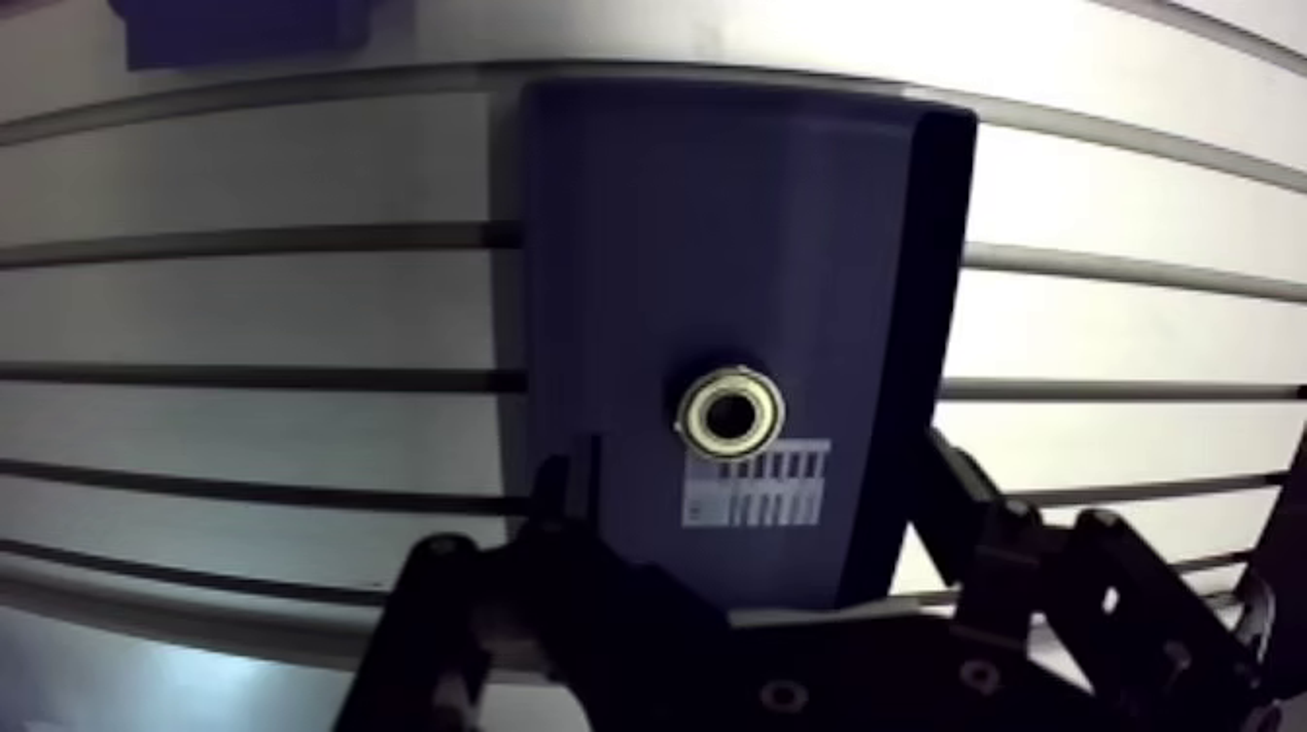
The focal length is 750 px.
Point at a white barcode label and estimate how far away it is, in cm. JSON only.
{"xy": [759, 491], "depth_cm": 25.8}
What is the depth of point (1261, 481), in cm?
28.0
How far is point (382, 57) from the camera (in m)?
0.204
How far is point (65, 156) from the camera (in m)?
0.209
